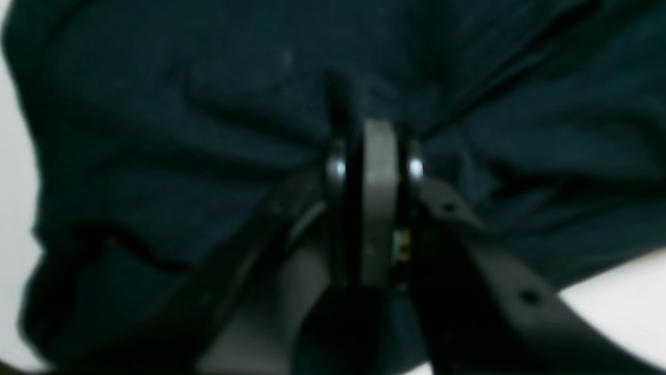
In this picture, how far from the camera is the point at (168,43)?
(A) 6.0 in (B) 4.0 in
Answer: A
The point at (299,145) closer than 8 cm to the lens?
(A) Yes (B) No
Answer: B
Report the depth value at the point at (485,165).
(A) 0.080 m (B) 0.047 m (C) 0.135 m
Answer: C
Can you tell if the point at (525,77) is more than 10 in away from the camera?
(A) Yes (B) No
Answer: B
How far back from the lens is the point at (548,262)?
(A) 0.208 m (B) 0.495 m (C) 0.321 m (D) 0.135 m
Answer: D
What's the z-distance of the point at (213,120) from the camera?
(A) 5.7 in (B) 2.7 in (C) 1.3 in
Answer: A
